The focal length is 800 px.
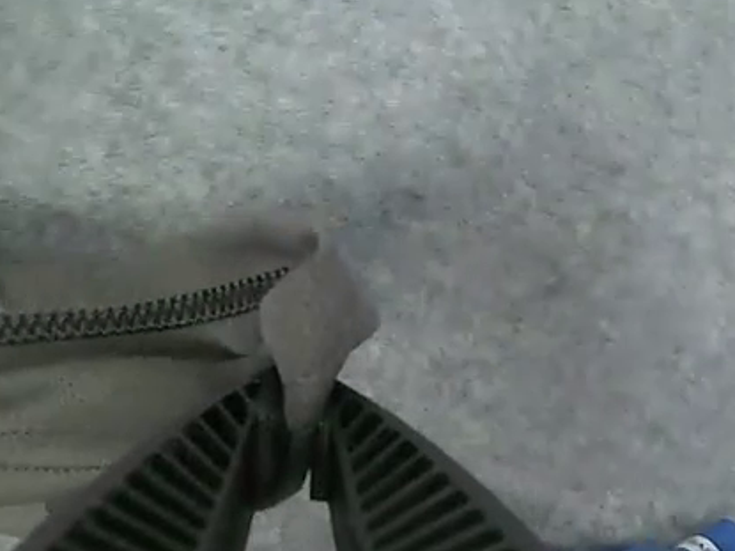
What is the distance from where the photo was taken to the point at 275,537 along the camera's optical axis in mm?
301

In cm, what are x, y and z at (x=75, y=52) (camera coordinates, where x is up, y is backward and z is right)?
(8.3, -29.5, -10.9)

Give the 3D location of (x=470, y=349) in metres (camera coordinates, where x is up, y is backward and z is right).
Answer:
(-0.031, -0.329, 0.042)

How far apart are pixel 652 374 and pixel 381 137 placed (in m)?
0.157

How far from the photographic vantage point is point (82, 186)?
291mm

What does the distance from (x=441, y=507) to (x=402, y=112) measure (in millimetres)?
247

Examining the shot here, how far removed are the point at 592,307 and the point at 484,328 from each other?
5.2 cm

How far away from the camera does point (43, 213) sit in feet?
0.941

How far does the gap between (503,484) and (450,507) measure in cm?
23.5

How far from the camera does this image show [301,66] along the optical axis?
0.319 meters

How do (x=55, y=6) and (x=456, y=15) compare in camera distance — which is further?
(x=456, y=15)

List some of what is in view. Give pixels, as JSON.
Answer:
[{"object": "zipper", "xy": [110, 316]}]

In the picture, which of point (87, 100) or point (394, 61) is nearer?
point (87, 100)

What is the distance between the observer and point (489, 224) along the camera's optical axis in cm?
33.7

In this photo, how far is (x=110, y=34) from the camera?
29.9cm

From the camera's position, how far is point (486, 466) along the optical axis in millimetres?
327

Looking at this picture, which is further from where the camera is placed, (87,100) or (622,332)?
(622,332)

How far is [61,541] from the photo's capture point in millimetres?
88
